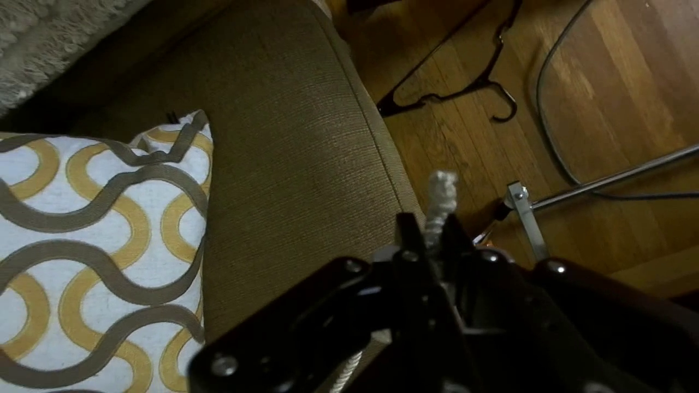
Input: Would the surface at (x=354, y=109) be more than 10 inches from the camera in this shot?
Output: Yes.
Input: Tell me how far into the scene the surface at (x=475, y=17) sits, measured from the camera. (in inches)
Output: 34.7 inches.
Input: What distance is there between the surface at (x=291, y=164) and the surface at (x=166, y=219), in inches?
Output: 6.4 inches.
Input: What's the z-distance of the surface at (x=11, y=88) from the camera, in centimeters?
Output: 53.8 centimeters.
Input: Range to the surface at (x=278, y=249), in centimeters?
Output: 51.8 centimeters.
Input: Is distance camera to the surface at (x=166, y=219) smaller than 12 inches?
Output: No.
